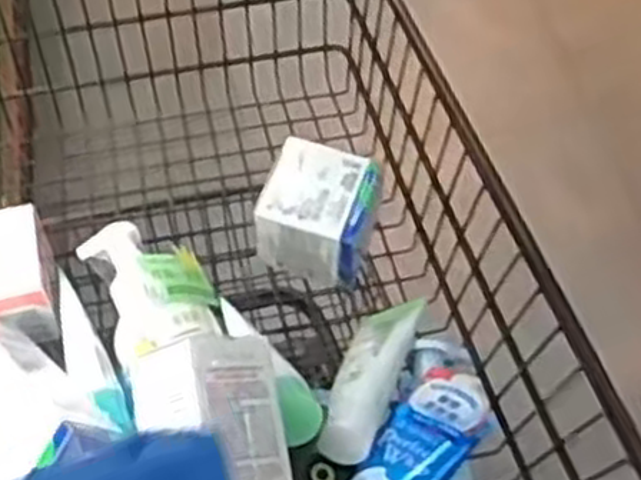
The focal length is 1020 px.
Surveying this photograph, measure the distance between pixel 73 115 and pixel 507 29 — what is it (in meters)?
1.150

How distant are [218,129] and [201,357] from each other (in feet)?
1.112

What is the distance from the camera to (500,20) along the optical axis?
188.4 centimetres

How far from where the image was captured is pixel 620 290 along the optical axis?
1628 mm

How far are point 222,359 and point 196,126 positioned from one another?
337 millimetres

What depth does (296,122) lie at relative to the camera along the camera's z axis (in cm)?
90.4

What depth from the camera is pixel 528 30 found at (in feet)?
6.084

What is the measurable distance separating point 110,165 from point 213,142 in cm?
9.3

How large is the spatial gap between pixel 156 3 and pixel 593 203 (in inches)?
40.51

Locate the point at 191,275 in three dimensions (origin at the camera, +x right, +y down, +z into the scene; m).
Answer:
(-0.097, 0.026, 0.757)

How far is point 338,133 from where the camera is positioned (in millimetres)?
910

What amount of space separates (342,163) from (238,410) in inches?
9.53

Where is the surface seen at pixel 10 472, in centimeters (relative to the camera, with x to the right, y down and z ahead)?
(-20.2, 15.1, 65.5)

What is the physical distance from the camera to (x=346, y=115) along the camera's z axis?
2.978ft

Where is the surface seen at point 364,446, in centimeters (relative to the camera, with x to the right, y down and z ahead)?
(2.7, 13.5, 68.1)

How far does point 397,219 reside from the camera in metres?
0.844

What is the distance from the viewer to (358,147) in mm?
890

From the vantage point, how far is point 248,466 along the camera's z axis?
0.611 metres
